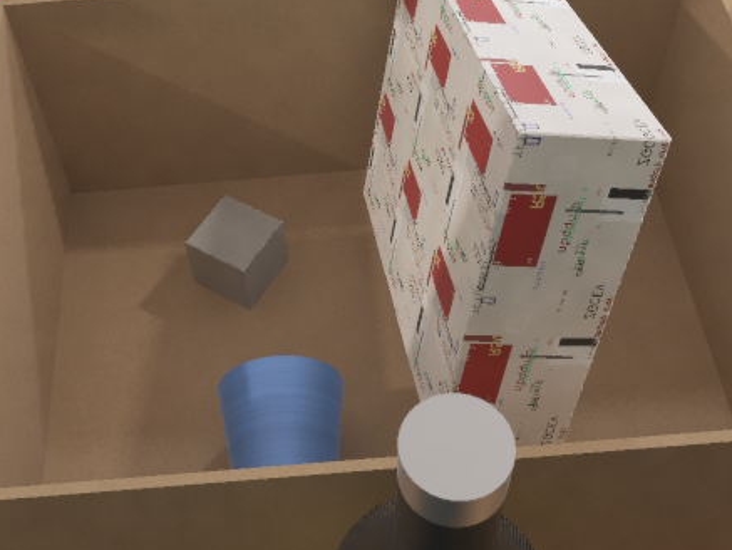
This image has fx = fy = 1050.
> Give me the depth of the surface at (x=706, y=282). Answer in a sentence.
The range from the camera to the surface at (x=706, y=282) is 63.0 cm.
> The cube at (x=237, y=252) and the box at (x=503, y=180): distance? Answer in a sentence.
Going straight from the cube at (x=237, y=252) to the box at (x=503, y=180) covers 25.6 cm.
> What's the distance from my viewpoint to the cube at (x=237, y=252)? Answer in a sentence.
The distance between the lens and the cube at (x=237, y=252) is 62.6 cm.
